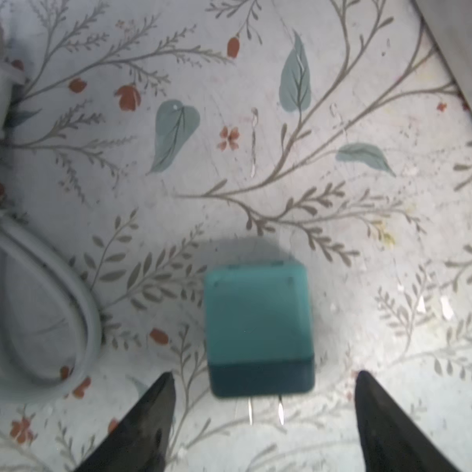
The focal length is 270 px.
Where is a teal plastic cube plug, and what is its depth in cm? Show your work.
Pixel: (258, 323)
Edges: (205, 336), (311, 329)
Apparent size = sqrt((311 - 205)**2 + (336 - 329)**2) = 106 px
True size ~ 4.1 cm
Distance from the camera = focal length * true size / apparent size = 270 * 4.1 / 106 = 10.4 cm
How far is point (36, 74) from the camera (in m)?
0.123
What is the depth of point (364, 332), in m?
0.123
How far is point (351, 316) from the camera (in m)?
0.123
